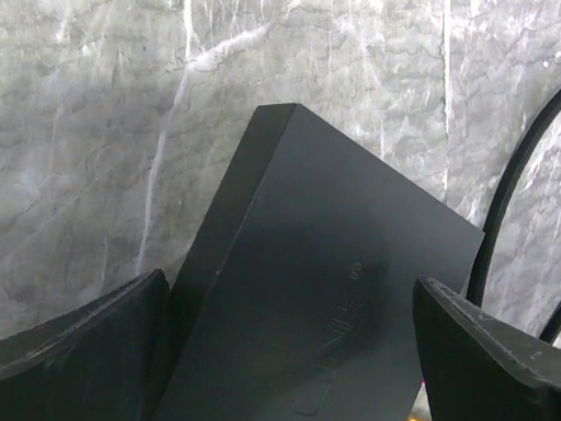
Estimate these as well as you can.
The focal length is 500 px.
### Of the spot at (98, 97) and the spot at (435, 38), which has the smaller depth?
the spot at (98, 97)

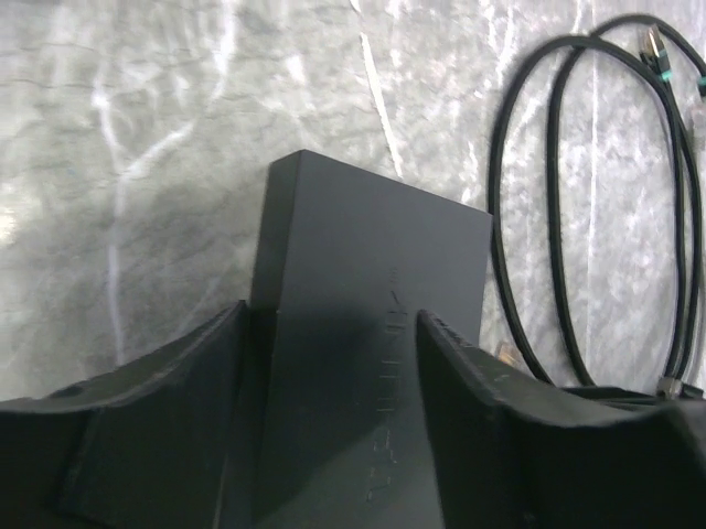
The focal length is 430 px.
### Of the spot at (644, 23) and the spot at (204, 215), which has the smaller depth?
the spot at (204, 215)

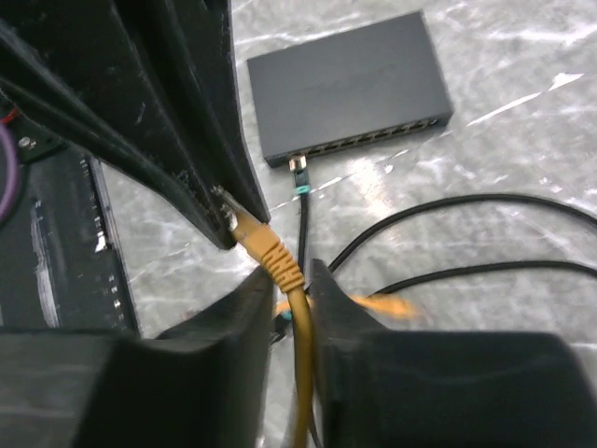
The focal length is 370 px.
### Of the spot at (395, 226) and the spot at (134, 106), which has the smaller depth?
the spot at (134, 106)

